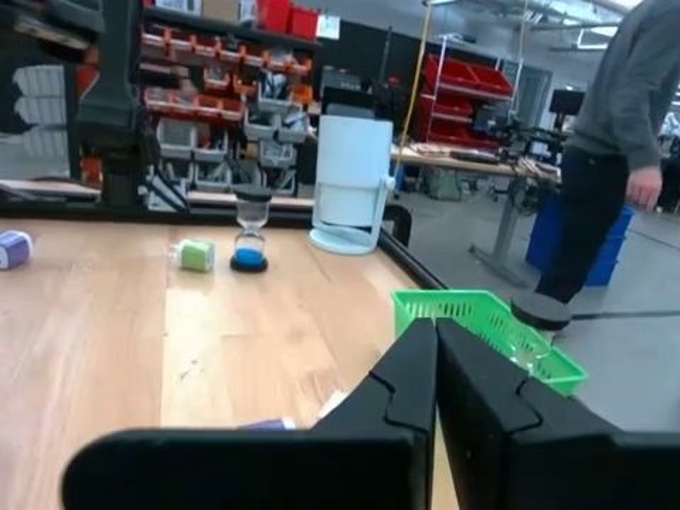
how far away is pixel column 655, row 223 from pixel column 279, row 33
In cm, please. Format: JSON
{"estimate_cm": 464.1}

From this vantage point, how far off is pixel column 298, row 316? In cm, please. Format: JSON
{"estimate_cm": 48.5}

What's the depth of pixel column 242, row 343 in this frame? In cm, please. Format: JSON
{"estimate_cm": 42.6}

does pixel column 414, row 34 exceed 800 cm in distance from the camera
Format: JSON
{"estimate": false}

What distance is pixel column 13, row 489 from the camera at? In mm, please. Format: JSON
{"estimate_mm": 269}

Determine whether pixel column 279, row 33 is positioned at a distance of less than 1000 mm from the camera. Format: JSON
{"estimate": false}

